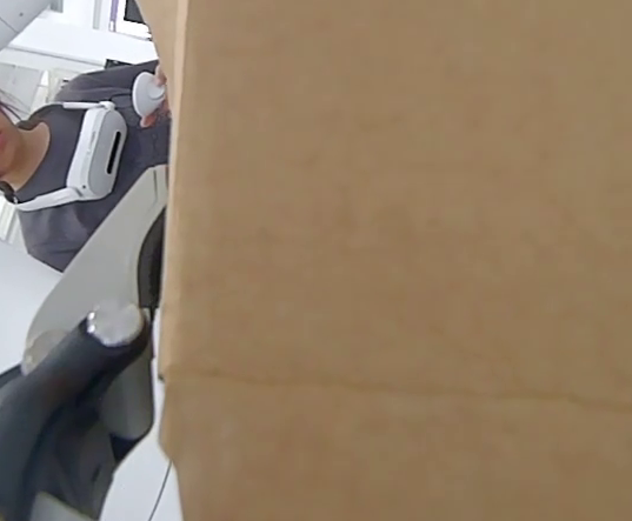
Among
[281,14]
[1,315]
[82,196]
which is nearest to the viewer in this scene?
[281,14]

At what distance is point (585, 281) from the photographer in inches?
2.89

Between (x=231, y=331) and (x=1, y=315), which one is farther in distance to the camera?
(x=1, y=315)

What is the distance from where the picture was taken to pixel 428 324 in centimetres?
6.8

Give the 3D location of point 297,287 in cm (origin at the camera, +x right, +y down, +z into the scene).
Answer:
(-0.2, 0.3, 6.7)

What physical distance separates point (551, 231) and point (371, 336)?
28mm

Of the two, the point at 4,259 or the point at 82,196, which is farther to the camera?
the point at 82,196

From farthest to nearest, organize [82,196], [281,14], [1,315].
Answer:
1. [82,196]
2. [1,315]
3. [281,14]

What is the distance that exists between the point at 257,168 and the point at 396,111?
0.86 inches

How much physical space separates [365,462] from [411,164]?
0.121ft

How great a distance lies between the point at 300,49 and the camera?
8.0cm

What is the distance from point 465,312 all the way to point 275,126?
3.3 cm

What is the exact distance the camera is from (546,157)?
0.263 feet

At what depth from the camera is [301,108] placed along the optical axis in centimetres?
7.6

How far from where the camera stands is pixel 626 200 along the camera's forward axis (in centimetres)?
7.9

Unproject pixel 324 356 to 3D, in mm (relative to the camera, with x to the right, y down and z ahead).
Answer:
(1, 10, 64)

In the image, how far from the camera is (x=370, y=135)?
0.076 m

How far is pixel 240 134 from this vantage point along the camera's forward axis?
2.87 inches

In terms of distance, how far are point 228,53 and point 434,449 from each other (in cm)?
5.6

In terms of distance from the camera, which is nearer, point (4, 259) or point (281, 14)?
point (281, 14)

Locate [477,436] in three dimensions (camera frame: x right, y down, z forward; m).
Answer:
(0.016, 0.018, 0.064)

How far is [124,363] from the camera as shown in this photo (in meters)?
0.077
